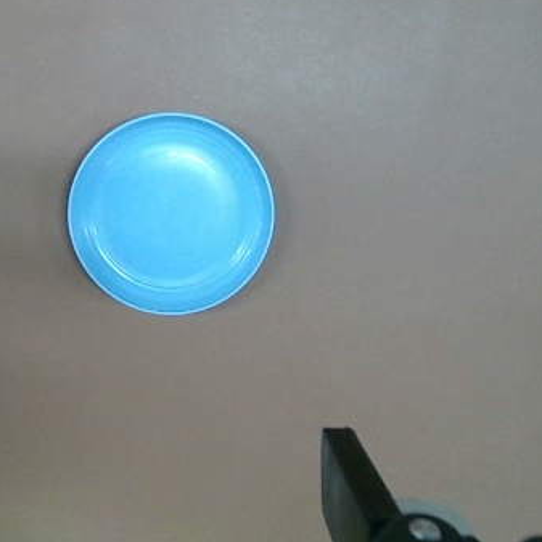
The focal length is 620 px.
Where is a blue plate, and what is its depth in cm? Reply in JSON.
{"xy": [171, 197], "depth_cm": 61.3}
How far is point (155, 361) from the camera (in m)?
0.648
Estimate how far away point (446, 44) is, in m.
0.591
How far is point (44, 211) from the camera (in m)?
0.618
